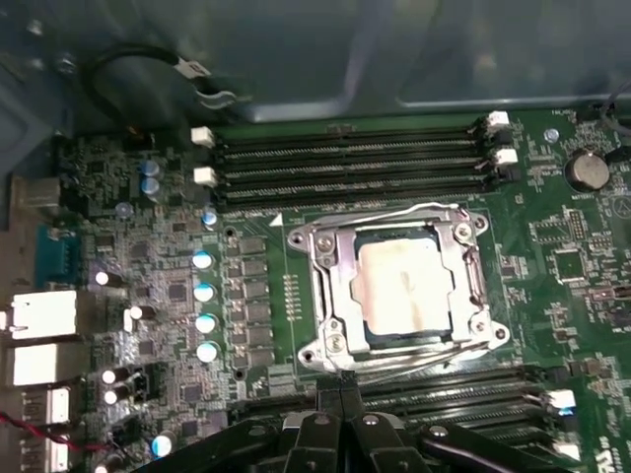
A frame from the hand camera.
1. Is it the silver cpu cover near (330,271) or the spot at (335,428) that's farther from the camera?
The silver cpu cover near (330,271)
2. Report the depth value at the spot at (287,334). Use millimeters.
183 mm
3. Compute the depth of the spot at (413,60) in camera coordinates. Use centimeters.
16.9 cm
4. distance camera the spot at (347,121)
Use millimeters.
206 mm
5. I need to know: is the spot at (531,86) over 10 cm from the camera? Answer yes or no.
Yes
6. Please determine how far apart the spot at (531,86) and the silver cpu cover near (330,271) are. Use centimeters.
14.1 cm
